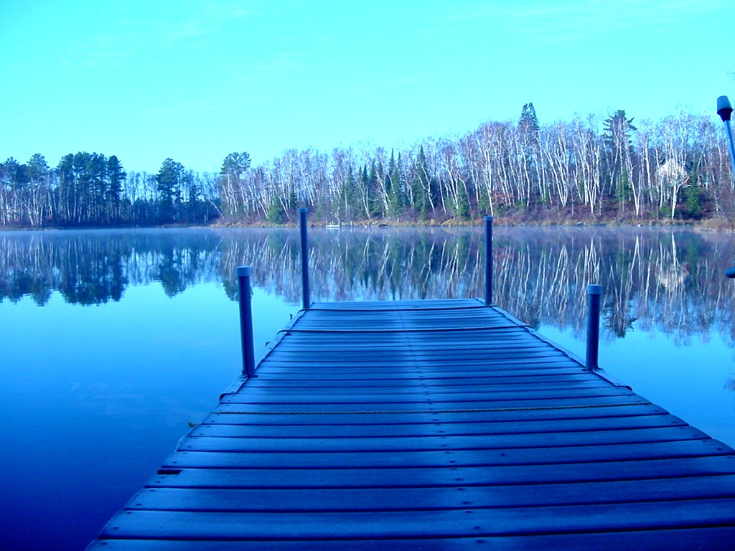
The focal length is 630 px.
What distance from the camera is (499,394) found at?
327cm

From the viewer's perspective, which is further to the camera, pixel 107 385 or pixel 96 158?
pixel 96 158

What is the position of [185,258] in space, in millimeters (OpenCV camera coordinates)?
(-6016, -558, 20891)

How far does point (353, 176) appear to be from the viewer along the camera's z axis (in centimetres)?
4894

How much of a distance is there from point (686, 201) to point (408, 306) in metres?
33.7

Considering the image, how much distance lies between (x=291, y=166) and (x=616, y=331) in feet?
158

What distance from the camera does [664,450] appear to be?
2441 millimetres

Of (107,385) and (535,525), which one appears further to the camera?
(107,385)

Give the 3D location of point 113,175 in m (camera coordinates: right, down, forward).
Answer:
(-22.75, -8.95, 56.50)

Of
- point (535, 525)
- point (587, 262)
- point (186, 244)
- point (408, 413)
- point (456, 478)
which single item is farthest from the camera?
point (186, 244)

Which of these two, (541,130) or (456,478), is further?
(541,130)

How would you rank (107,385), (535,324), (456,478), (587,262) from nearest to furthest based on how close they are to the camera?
(456,478) → (107,385) → (535,324) → (587,262)

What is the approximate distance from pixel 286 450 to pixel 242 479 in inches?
12.2

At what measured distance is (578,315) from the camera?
28.6ft

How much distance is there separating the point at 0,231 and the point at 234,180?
19.6m

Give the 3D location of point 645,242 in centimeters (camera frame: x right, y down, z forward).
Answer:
(956, -115, 2172)

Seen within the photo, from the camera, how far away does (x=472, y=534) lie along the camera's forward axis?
187 cm

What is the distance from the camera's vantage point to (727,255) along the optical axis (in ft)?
51.2

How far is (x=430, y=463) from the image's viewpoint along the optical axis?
2385mm

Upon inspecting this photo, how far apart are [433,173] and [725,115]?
44123mm

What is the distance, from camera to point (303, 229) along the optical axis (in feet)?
20.5

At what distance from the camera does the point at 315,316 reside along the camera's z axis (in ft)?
20.0

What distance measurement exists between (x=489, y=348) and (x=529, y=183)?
132 ft
